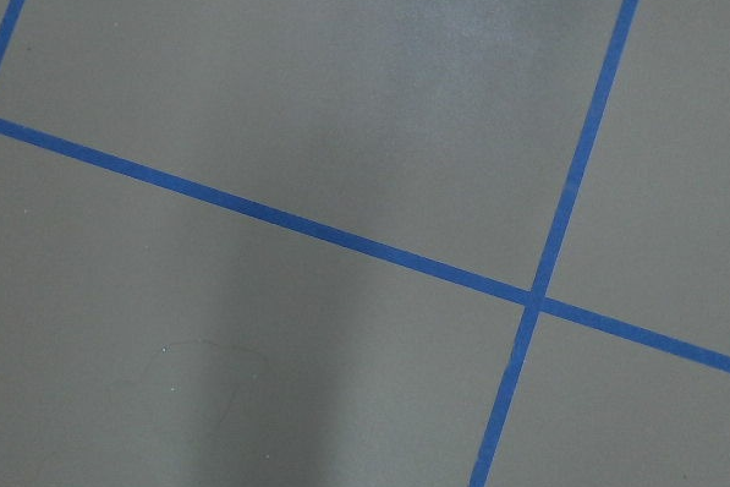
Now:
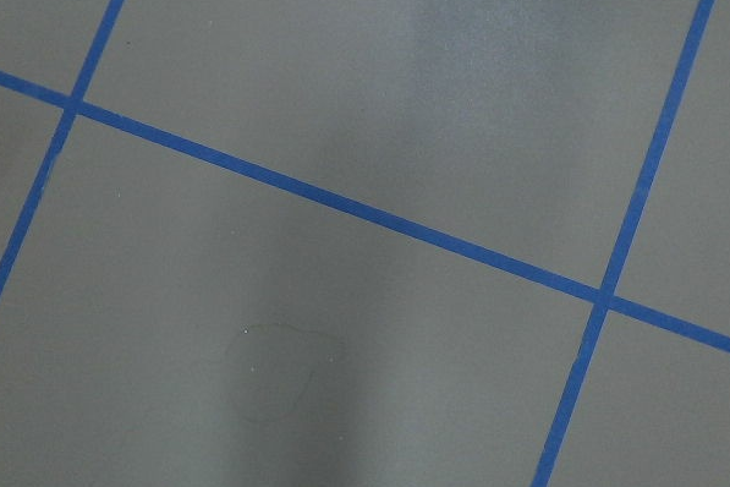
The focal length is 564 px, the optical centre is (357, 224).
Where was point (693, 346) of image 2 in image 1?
[627, 346]
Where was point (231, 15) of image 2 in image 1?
[139, 16]
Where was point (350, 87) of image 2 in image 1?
[267, 89]
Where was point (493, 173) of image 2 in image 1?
[419, 175]
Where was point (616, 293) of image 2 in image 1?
[548, 294]
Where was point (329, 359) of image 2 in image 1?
[255, 375]
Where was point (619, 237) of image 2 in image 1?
[549, 237]
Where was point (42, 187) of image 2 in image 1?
out of view
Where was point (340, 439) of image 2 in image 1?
[269, 457]
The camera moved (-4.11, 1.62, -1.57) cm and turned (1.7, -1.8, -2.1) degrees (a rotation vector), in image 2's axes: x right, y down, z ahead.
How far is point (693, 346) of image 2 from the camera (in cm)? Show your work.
In image 1: (627, 346)
Lens distortion: small
With the camera's turn undone = (627, 346) rotated by (-1.7, 1.8, 2.1) degrees = (646, 376)
Shift in x = 646 - 693 = -47 px
Pixels from centre = 646 - 357 = 289 px
Depth = (focal length * move right - pixels from centre * move ahead) / shift = (564 * (-4.11) - 289 * (-1.57)) / (-47) = (-2318.04 - (-453.73)) / (-47) = -1864.31 / (-47) = 39.7 cm
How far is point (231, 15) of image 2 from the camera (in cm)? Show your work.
In image 1: (139, 16)
Lens distortion: small
With the camera's turn undone = (139, 16) rotated by (-1.7, 1.8, 2.1) degrees = (169, 30)
Shift in x = 169 - 231 = -62 px
Pixels from centre = 169 - 357 = -188 px
Depth = (focal length * move right - pixels from centre * move ahead) / shift = (564 * (-4.11) - (-188) * (-1.57)) / (-62) = (-2318.04 - 295.16) / (-62) = -2613.2 / (-62) = 42.1 cm
